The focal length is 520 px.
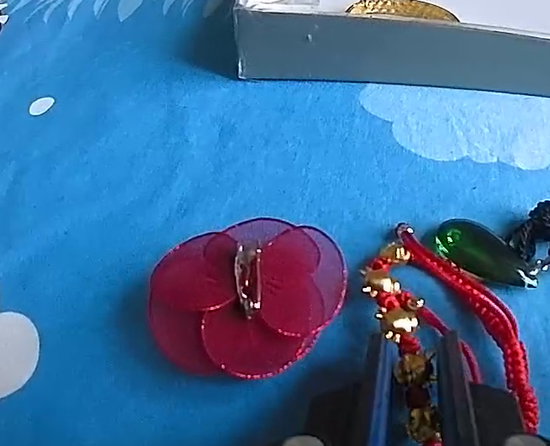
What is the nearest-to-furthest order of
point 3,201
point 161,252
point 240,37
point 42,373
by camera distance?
point 42,373 → point 161,252 → point 3,201 → point 240,37

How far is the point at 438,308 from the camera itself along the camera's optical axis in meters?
0.137

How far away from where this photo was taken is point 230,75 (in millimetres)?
219

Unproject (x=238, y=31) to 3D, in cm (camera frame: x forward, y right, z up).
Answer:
(19.8, -1.7, 7.5)

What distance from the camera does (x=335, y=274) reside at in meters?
0.127

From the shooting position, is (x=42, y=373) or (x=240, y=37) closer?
(x=42, y=373)

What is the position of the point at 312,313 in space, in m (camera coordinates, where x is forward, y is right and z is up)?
(0.120, 0.008, -0.021)

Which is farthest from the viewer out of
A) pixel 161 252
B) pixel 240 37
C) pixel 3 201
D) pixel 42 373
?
pixel 240 37

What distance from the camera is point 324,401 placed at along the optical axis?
9.8cm

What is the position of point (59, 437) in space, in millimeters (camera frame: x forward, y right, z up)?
(120, -60, -54)

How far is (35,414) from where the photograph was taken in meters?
0.124

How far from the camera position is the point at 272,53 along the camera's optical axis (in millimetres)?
204

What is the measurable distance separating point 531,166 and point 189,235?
12.5 cm

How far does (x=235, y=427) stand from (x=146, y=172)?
0.097m

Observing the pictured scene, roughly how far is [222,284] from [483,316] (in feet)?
0.229

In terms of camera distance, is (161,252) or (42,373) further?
(161,252)

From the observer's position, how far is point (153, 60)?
0.762ft

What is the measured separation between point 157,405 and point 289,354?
0.124 feet

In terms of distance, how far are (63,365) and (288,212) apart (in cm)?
8.4

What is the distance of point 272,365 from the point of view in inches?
4.70

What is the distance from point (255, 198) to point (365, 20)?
3.23 inches

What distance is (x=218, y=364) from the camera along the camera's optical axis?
11.6cm

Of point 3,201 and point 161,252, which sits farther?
point 3,201
